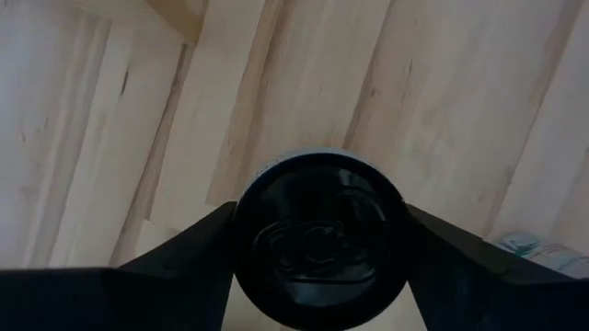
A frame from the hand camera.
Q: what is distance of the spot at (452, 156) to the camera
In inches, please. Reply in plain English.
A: The depth is 9.5 inches.
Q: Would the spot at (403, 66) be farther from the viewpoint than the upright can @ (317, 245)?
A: Yes.
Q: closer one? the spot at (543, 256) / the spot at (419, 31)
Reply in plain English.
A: Going with the spot at (543, 256).
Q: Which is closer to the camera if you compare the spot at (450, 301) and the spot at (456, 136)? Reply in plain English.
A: It looks like the spot at (450, 301) is nearer.
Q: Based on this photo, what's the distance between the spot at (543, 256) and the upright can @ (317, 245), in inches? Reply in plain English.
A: roughly 7.7 inches
